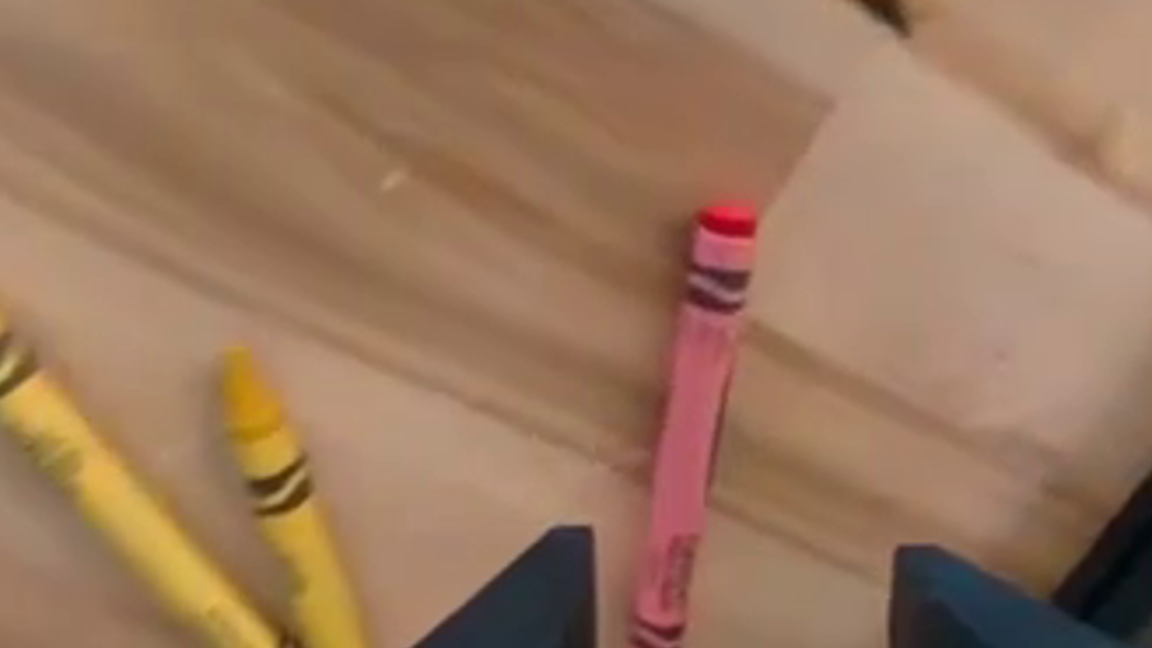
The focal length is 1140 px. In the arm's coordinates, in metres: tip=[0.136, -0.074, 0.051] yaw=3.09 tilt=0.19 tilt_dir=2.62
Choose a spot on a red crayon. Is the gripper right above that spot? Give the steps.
Red crayon: pixel (688, 453)
Where the gripper would land: (669, 334)
Offset right in the image ~ 0.003 m
Offset up in the image ~ -0.020 m
Image right, in the arm's axes = (cos(yaw), sin(yaw)) = (cos(3.09), sin(3.09)) = (-0.999, 0.052)
Image up, in the arm's axes = (-sin(yaw), cos(yaw)) = (-0.052, -0.999)
Move = offset right * image right + offset up * image up = 0.003 * (-0.999, 0.052) + (-0.020) * (-0.052, -0.999) = (-0.002, 0.020) m
Target = tip + move = (0.136, -0.074) + (-0.002, 0.020) = (0.134, -0.054) m
Distance to move = sqrt((-0.002)**2 + 0.020**2) = 0.02010 m
Lined up (within 0.02 m)? 0.02010 >= 0.02, so no
